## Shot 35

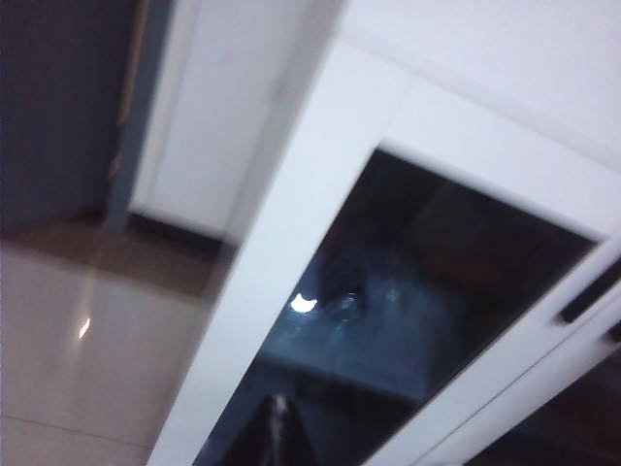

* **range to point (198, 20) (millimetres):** 623
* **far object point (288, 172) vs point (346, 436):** point (346, 436)
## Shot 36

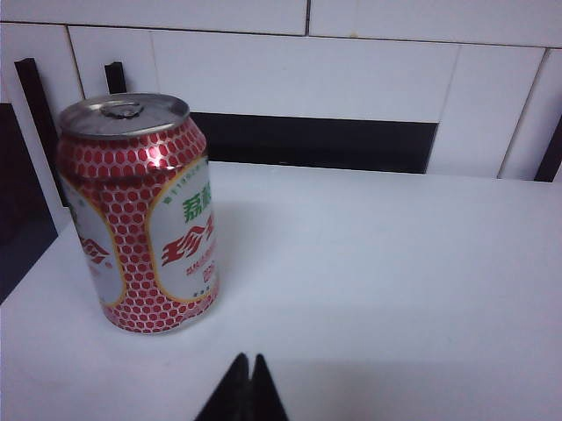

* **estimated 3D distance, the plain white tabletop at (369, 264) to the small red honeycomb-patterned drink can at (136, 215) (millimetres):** 159
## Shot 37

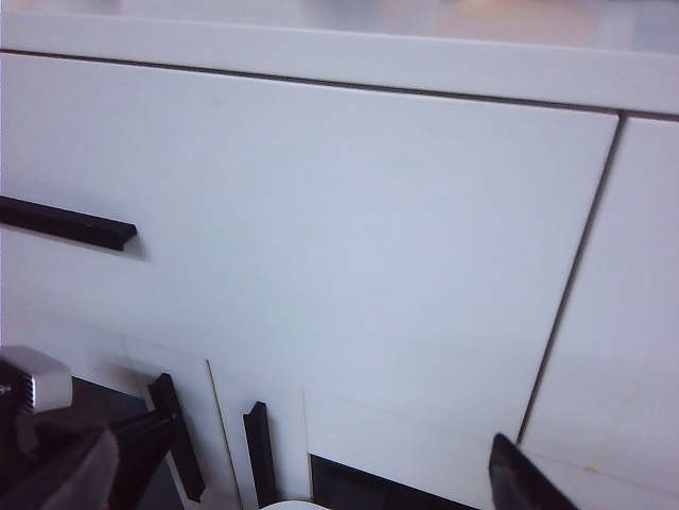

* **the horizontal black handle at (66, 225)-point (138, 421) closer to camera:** horizontal black handle at (66, 225)
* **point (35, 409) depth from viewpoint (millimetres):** 243
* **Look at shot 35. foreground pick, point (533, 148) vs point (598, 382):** point (533, 148)
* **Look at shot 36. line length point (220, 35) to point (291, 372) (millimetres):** 264
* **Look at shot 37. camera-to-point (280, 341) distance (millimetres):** 279
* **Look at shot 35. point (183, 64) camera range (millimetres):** 659
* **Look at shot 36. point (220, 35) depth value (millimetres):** 328
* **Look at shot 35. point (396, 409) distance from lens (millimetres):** 674
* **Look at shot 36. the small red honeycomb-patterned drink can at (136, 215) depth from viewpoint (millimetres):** 168
